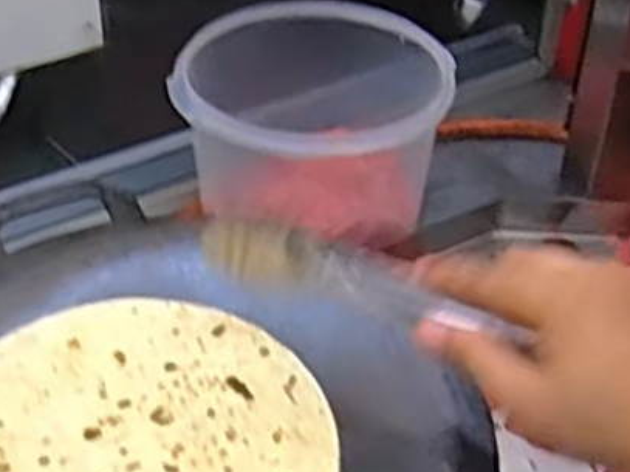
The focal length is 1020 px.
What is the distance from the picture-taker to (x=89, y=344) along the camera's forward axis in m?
0.584

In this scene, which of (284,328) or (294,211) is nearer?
(284,328)

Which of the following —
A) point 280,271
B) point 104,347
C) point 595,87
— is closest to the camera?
point 280,271

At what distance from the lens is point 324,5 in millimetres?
830

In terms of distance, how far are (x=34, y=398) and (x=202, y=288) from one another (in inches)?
4.68

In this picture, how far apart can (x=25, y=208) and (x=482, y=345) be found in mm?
320

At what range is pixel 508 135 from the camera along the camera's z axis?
3.428 ft

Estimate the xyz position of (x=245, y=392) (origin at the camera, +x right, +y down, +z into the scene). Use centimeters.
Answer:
(-3.8, 8.5, 56.3)

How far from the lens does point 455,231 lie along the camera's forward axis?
0.845 m

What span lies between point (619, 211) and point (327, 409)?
440mm

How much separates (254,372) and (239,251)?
83 mm

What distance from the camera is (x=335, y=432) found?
53.9 cm

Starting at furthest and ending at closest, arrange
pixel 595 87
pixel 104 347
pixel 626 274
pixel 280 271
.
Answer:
pixel 595 87
pixel 104 347
pixel 280 271
pixel 626 274

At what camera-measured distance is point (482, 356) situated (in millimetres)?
467

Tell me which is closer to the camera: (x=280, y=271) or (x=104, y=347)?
(x=280, y=271)

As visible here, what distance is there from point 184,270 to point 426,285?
181mm

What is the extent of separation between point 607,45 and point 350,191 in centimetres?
23.4

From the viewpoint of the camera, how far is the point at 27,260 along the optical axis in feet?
2.061

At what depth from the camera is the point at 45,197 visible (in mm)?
650

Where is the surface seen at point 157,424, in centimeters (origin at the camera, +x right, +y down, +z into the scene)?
(-8.4, 10.0, 54.8)

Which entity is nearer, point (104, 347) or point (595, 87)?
point (104, 347)

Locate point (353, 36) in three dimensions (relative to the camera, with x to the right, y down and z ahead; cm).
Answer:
(3.2, -16.5, 83.1)

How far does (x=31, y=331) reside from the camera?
58.9cm
